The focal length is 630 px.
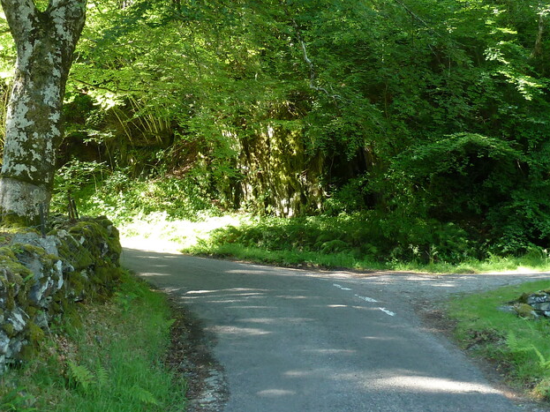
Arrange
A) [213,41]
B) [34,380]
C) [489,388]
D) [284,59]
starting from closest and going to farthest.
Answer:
1. [34,380]
2. [489,388]
3. [213,41]
4. [284,59]

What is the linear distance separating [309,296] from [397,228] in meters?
7.63

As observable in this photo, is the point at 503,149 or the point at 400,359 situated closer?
the point at 400,359

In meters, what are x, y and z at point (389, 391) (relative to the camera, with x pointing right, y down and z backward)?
(1.16, 1.92, -6.88)

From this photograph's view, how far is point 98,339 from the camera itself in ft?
25.3

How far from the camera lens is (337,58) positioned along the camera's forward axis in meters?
15.8

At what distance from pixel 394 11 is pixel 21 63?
595 centimetres

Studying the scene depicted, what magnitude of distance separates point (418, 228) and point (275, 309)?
8.95 meters

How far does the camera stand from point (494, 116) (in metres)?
18.3

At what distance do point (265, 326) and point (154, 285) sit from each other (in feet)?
14.6

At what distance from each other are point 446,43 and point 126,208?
16.7m

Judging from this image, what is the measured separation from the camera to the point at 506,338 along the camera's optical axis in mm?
8965

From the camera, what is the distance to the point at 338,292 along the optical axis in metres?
12.2

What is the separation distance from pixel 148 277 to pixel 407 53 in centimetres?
759

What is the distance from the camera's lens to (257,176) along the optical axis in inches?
882

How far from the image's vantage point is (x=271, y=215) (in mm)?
21501

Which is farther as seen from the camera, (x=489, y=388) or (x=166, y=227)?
(x=166, y=227)

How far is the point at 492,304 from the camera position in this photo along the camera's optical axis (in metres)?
11.1

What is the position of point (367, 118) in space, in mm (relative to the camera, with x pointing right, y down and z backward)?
(1881, -1823, -13353)

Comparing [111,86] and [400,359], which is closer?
[400,359]

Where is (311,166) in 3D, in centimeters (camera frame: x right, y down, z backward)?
(115, -133, -2112)

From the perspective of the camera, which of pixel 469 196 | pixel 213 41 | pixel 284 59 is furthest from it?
pixel 469 196

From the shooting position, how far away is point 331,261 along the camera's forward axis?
17.5 m
